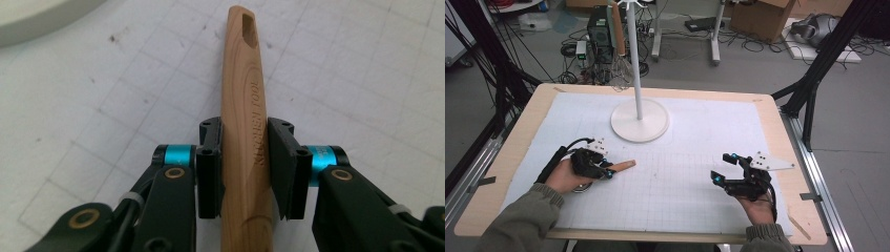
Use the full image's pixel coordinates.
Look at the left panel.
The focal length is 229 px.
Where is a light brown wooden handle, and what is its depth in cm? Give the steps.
Location: (243, 130)
Endpoints: (223, 128), (265, 128)
Apparent size = 265 - 223 = 42 px
True size ≈ 1.7 cm
Distance = focal length · true size / apparent size = 229 · 1.7 / 42 = 9.3 cm
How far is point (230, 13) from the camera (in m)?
0.117
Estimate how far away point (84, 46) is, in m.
0.127
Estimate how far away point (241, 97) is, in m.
0.089
